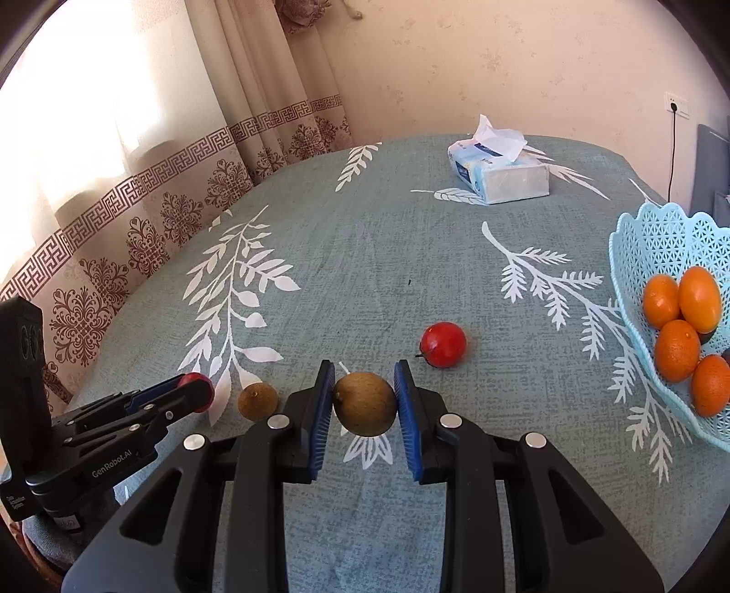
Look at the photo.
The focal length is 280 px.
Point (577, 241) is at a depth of 208 millimetres.
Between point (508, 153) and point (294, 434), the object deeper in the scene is point (508, 153).
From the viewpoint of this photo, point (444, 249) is 250 millimetres away.
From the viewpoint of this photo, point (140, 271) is 413 millimetres away.
